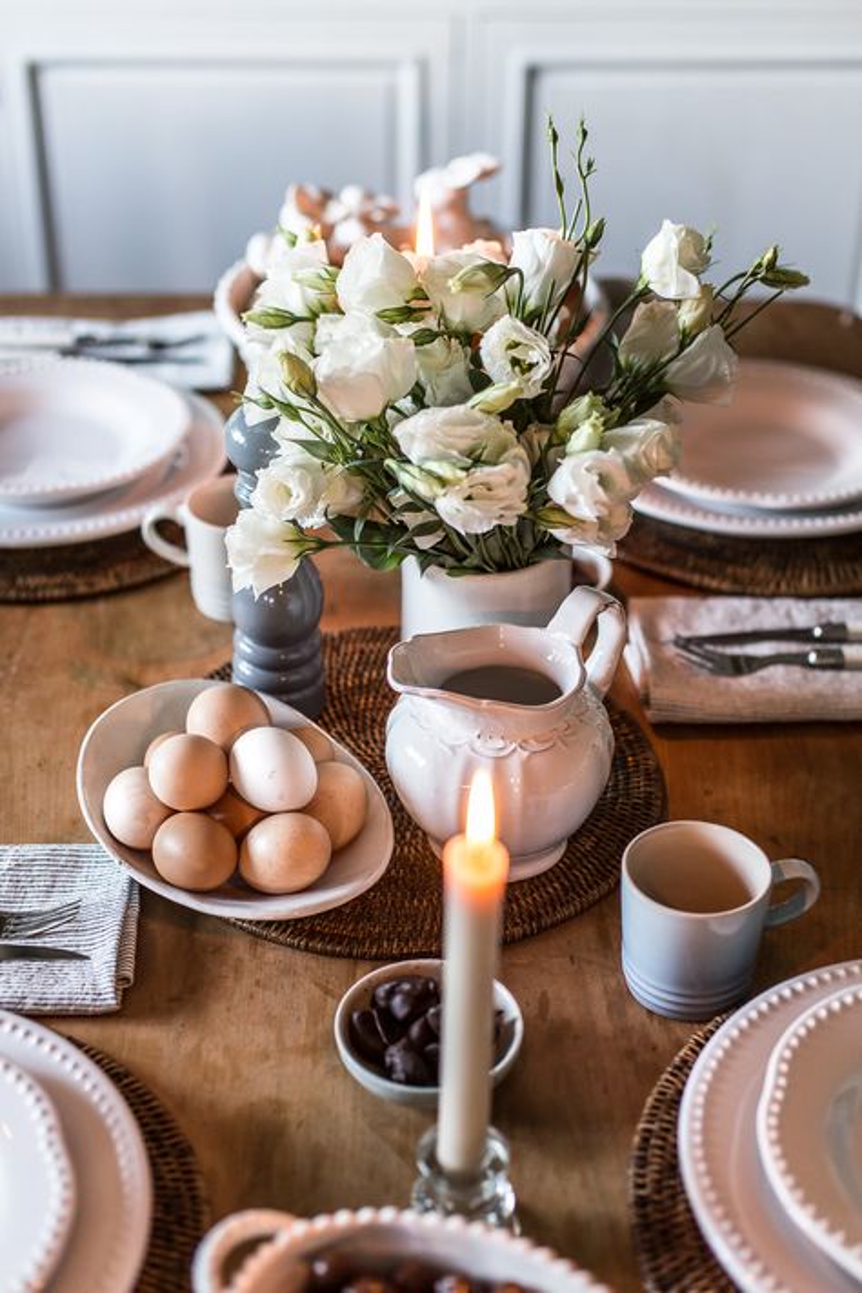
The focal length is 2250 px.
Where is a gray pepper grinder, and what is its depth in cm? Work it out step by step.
Pixel: (277, 610)
Edges: (240, 406), (295, 708)
Size in the image = sqrt((295 - 240)^2 + (708 - 406)^2) = 307 px
True size: about 21.5 cm
Distance = focal length * true size / size in the image = 2250 * 21.5 / 307 = 157.6 cm
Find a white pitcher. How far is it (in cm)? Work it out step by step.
Pixel: (506, 726)
Edges: (430, 839), (597, 591)
Size in the image = sqrt((597 - 430)^2 + (839 - 591)^2) = 299 px
True size: about 18.7 cm
Distance = focal length * true size / size in the image = 2250 * 18.7 / 299 = 140.7 cm
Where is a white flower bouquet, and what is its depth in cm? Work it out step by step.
Pixel: (473, 395)
Edges: (260, 471), (806, 280)
Size in the image = sqrt((806 - 260)^2 + (471 - 280)^2) = 578 px
True size: about 35.9 cm
Distance = focal length * true size / size in the image = 2250 * 35.9 / 578 = 139.7 cm
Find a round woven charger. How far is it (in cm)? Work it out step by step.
Pixel: (413, 857)
Edges: (213, 675), (653, 824)
Size in the image = sqrt((653 - 213)^2 + (824 - 675)^2) = 465 px
True size: about 30.3 cm
Distance = focal length * true size / size in the image = 2250 * 30.3 / 465 = 146.6 cm
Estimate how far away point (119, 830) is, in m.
1.41
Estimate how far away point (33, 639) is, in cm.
171.3
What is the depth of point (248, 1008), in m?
1.36
